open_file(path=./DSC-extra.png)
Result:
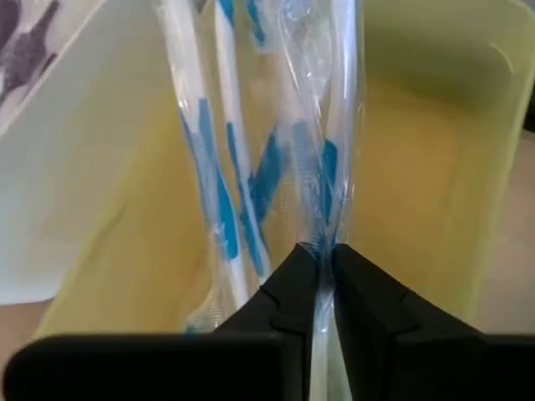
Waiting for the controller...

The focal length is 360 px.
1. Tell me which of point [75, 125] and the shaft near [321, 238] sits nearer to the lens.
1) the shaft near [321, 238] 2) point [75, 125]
1
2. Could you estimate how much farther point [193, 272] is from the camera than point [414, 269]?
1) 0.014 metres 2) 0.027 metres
2
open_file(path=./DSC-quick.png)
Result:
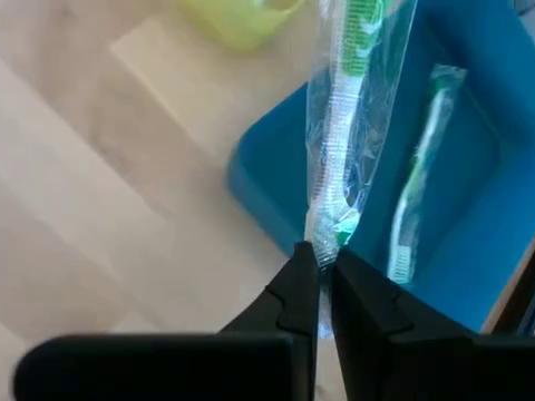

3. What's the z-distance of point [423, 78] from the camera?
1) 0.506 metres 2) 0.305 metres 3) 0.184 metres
2
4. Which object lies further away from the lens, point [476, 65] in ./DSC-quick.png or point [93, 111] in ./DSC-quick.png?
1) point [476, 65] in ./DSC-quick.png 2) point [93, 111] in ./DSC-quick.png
1
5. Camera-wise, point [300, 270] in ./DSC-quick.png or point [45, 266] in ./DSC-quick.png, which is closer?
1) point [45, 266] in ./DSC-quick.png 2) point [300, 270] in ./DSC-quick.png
2
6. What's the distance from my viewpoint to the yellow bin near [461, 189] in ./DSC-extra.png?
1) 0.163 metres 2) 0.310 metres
1
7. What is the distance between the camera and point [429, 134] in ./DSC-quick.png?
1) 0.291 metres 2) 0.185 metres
1
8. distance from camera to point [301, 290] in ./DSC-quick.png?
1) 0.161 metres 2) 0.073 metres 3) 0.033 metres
2
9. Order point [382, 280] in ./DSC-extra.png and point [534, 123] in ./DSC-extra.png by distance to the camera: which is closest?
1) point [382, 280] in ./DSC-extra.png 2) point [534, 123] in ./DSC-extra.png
1
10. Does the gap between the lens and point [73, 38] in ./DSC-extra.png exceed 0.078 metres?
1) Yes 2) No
1
